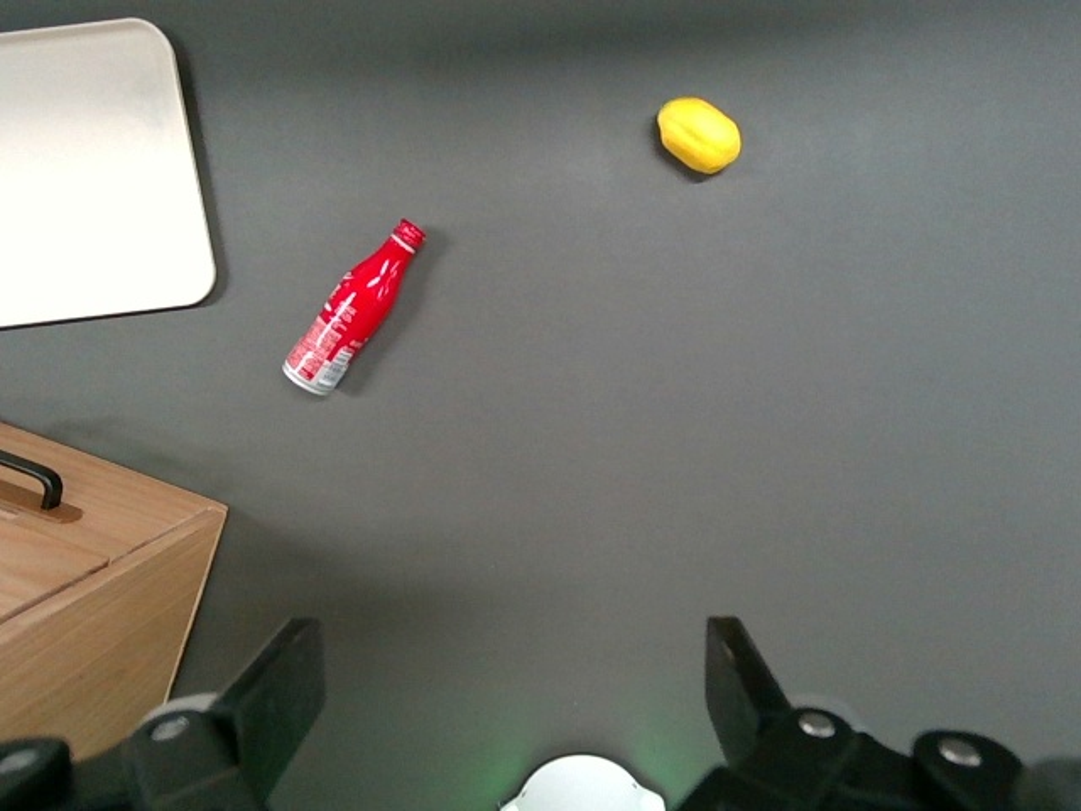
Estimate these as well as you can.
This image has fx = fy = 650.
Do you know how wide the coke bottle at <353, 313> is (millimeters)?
51
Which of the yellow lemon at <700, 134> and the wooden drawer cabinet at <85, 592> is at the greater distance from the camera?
yellow lemon
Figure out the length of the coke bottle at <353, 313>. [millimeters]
191
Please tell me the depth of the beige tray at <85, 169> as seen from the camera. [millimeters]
633
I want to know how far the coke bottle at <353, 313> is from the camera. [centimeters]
61.3
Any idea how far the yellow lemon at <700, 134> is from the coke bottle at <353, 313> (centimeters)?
35.8
